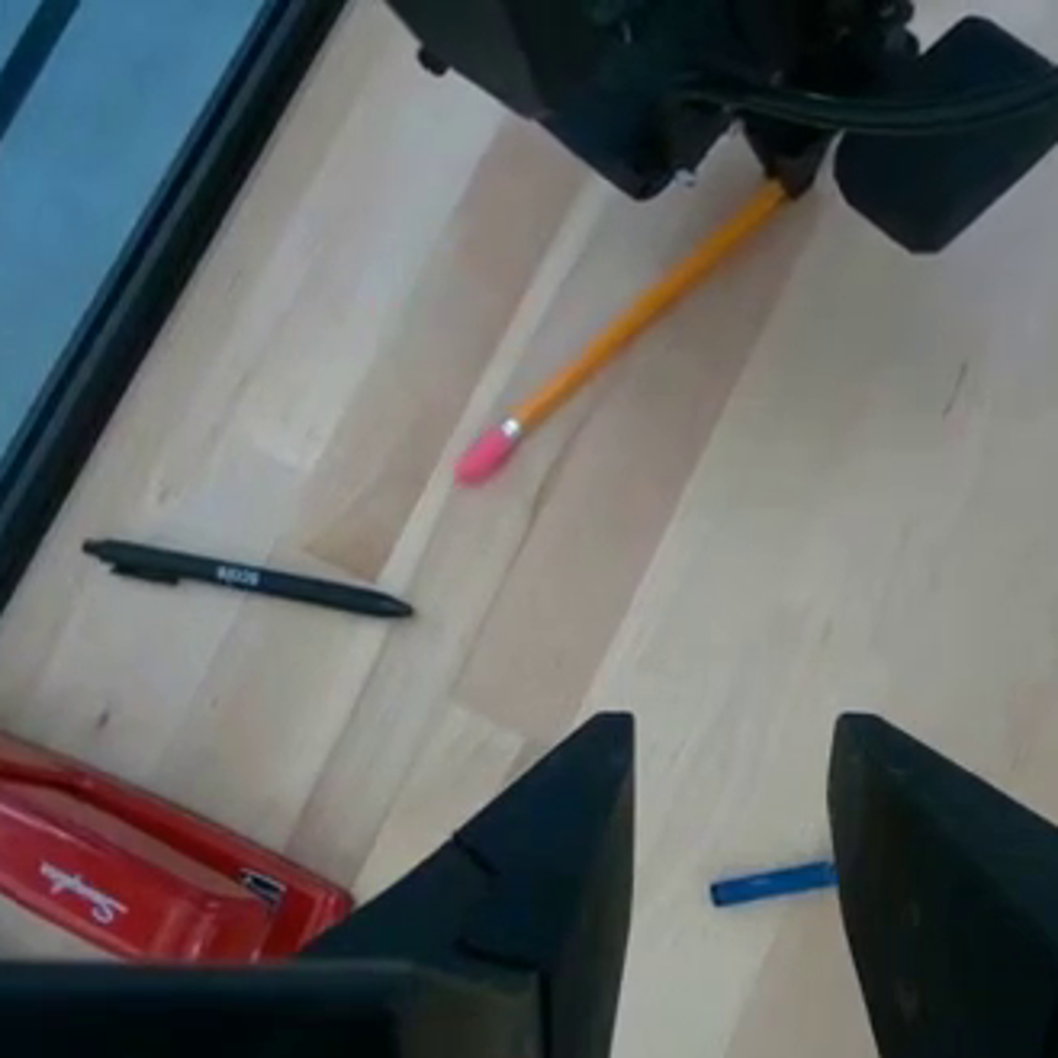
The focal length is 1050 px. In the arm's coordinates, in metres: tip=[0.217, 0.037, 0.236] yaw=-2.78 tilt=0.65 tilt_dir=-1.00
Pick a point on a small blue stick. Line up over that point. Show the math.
Small blue stick: pixel (738, 889)
Where the gripper would land: (797, 854)
Error right in the picture ~ -0.020 m
Error up in the picture ~ -0.012 m
Picture right, in the arm's axes = (cos(yaw), sin(yaw)) = (cos(-2.78), sin(-2.78)) = (-0.935, -0.354)
Picture up, in the arm's axes = (-sin(yaw), cos(yaw)) = (0.354, -0.935)
Move = error right * picture right + error up * picture up = -0.020 * (-0.935, -0.354) + (-0.012) * (0.354, -0.935) = (0.014, 0.018) m
New position = tip + move = (0.217, 0.037) + (0.014, 0.018) = (0.231, 0.055) m
Distance to move = sqrt(0.014**2 + 0.018**2) = 0.023 m
Lined up before moving (within 0.02 m)? 0.023 >= 0.02, so no
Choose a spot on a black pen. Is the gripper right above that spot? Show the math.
Black pen: pixel (136, 561)
Where the gripper would land: (797, 854)
Error right in the picture ~ -0.257 m
Error up in the picture ~ 0.115 m
Picture right, in the arm's axes = (cos(yaw), sin(yaw)) = (cos(-2.78), sin(-2.78)) = (-0.935, -0.354)
Picture up, in the arm's axes = (-sin(yaw), cos(yaw)) = (0.354, -0.935)
Move = error right * picture right + error up * picture up = -0.257 * (-0.935, -0.354) + 0.115 * (0.354, -0.935) = (0.281, -0.017) m
New position = tip + move = (0.217, 0.037) + (0.281, -0.017) = (0.498, 0.020) m
Distance to move = sqrt(0.281**2 + (-0.017)**2) = 0.282 m
Lined up (within 0.02 m)? 0.282 >= 0.02, so no
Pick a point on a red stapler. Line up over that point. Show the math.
Red stapler: pixel (136, 873)
Where the gripper would land: (797, 854)
Error right in the picture ~ -0.210 m
Error up in the picture ~ -0.006 m
Picture right, in the arm's axes = (cos(yaw), sin(yaw)) = (cos(-2.78), sin(-2.78)) = (-0.935, -0.354)
Picture up, in the arm's axes = (-sin(yaw), cos(yaw)) = (0.354, -0.935)
Move = error right * picture right + error up * picture up = -0.210 * (-0.935, -0.354) + (-0.006) * (0.354, -0.935) = (0.194, 0.080) m
New position = tip + move = (0.217, 0.037) + (0.194, 0.080) = (0.411, 0.117) m
Distance to move = sqrt(0.194**2 + 0.080**2) = 0.210 m
Lined up before moving (within 0.02 m)? 0.210 >= 0.02, so no
